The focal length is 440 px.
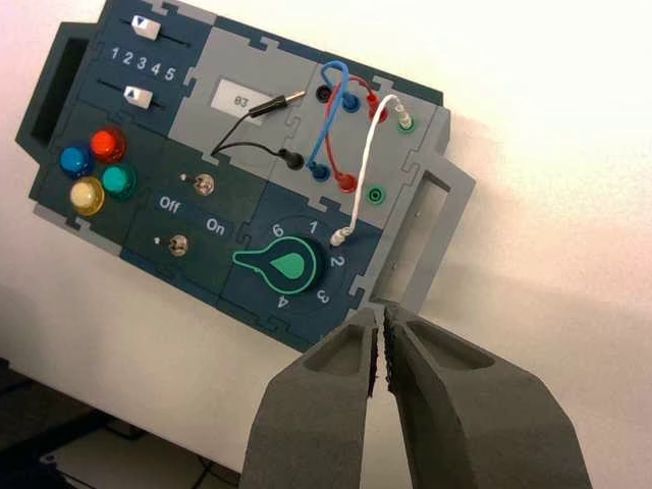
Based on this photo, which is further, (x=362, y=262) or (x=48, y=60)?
(x=48, y=60)

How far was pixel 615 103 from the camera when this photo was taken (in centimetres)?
34.9

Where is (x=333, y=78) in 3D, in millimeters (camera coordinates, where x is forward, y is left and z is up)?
(333, -7, 128)

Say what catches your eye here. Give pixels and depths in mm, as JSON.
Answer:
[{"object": "knob", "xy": [285, 265], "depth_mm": 316}]

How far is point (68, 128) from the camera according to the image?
39.9 cm

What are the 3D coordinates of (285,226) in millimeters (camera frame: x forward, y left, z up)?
(340, 30, 14)

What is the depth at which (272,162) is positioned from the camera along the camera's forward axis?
34.5 centimetres

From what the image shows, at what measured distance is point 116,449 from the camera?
643 millimetres

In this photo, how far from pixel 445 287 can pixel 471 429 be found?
1.058ft

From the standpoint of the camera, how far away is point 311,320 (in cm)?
33.1

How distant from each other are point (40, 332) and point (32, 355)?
28 millimetres

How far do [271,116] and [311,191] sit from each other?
0.07 meters

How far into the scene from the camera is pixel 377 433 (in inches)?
15.59

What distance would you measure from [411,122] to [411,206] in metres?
0.06

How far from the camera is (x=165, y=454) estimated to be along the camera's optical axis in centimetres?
64.9

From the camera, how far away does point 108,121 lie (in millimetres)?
388

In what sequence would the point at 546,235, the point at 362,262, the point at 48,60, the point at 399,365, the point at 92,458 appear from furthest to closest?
1. the point at 92,458
2. the point at 48,60
3. the point at 546,235
4. the point at 362,262
5. the point at 399,365

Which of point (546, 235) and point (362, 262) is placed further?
point (546, 235)
